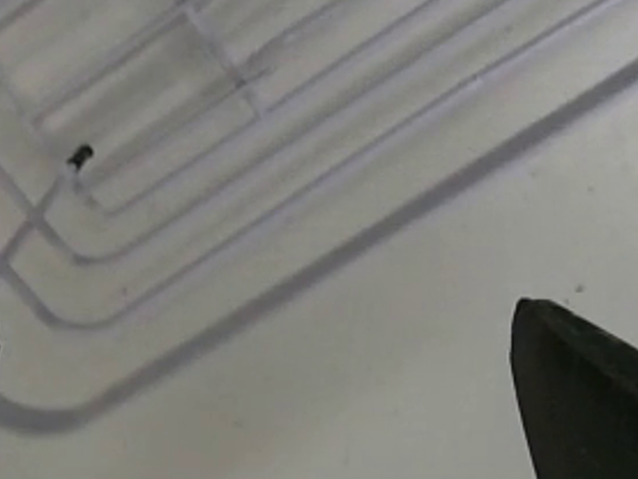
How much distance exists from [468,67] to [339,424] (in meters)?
0.14

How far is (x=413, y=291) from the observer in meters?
0.33

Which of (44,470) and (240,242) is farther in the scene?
(44,470)

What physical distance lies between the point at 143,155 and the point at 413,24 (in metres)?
0.10

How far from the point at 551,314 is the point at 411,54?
173mm

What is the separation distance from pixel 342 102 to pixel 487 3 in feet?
0.18

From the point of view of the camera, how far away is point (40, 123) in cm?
29.4

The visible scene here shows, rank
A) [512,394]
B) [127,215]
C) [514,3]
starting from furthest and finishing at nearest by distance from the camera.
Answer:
1. [512,394]
2. [127,215]
3. [514,3]

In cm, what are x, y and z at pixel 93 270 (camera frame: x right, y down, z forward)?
(-8.0, 1.1, 31.6)

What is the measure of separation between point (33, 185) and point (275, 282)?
0.296 feet

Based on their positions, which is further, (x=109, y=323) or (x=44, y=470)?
(x=44, y=470)

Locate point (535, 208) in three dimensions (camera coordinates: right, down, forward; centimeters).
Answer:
(7.5, -1.1, 31.4)

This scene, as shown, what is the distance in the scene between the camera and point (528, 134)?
30.4 centimetres

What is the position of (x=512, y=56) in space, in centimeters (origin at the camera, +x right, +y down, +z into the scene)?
(6.3, -5.9, 29.4)

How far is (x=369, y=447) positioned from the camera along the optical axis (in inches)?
13.82

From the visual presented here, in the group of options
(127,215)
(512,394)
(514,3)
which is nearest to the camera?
(514,3)

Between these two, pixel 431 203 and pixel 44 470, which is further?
pixel 44 470

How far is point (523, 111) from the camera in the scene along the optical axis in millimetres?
301

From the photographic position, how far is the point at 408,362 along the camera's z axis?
0.34m

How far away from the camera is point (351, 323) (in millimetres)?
329

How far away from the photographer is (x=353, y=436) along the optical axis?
1.143 feet

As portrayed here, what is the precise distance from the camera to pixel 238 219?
1.023ft

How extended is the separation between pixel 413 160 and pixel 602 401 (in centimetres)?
20.3
